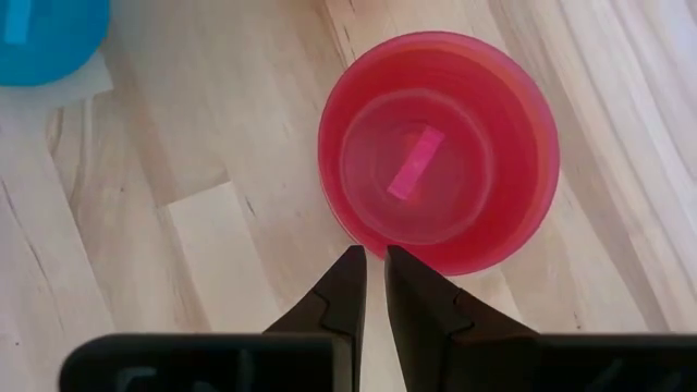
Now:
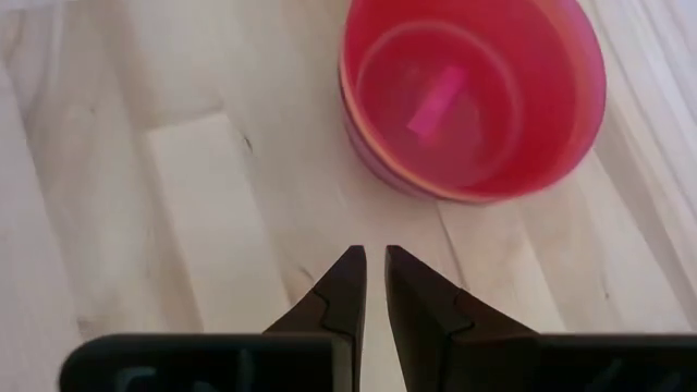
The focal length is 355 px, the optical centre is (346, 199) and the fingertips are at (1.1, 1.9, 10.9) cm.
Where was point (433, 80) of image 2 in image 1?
[414, 143]
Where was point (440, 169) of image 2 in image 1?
[421, 225]
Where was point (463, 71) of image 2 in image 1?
[441, 134]
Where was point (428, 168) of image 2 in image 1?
[410, 224]
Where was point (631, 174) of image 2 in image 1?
[609, 214]
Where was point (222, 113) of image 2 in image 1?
[229, 183]
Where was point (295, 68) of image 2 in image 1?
[290, 138]
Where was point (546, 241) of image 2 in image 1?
[522, 282]
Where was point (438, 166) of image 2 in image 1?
[419, 222]
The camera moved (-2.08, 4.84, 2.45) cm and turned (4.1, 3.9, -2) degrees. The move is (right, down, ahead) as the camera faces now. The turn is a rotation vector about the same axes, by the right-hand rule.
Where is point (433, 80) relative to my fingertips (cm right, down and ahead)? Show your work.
Same point in image 1: (414, 143)
Lens distortion: small
Corrected for the turn = (414, 143) rotated by (-4.1, -3.9, 2) degrees = (390, 171)
Shift in y = 171 - 80 = 91 px
Pixels from centre = 171 - 199 = -28 px
Depth = (focal length × move down - pixels from centre × move ahead) / shift = (355 × 4.84 - (-28) × 2.45) / 91 = (1718.2 - (-68.6)) / 91 = 1786.8 / 91 = 19.6 cm
Right of the camera = (x - centre x) × depth / focal length = (433 - 346) × 19.6 / 355 = 4.8 cm
Down from the camera = (y - centre y) × depth / focal length = (80 - 199) × 19.6 / 355 = -6.6 cm
Offset = (right, down, depth) - fingertips = (4.8, -6.6, 19.6) - (1.1, 1.9, 10.9) = (3.7, -8.5, 8.7) cm
Is that point where the fingertips would close? no
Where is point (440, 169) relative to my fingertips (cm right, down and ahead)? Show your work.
Same point in image 1: (421, 225)
Lens distortion: small
Corrected for the turn = (421, 225) rotated by (-4.1, -3.9, 2) degrees = (395, 252)
Shift in y = 252 - 169 = 83 px
Pixels from centre = 252 - 199 = 53 px
Depth = (focal length × move down - pixels from centre × move ahead) / shift = (355 × 4.84 - 53 × 2.45) / 83 = (1718.2 - 129.85) / 83 = 1588.35 / 83 = 19.1 cm
Right of the camera = (x - centre x) × depth / focal length = (440 - 346) × 19.1 / 355 = 5.1 cm
Down from the camera = (y - centre y) × depth / focal length = (169 - 199) × 19.1 / 355 = -1.6 cm
Offset = (right, down, depth) - fingertips = (5.1, -1.6, 19.1) - (1.1, 1.9, 10.9) = (4.0, -3.5, 8.2) cm
Is that point where the fingertips would close? no
